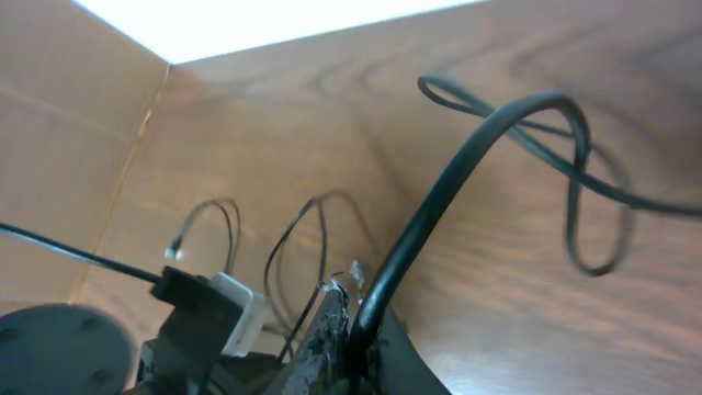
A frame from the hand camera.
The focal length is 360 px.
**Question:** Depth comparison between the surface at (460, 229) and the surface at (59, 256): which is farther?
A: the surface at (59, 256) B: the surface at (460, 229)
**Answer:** A

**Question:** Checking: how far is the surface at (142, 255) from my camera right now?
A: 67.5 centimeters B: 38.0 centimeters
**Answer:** A

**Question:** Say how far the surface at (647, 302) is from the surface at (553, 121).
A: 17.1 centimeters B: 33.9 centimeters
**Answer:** A

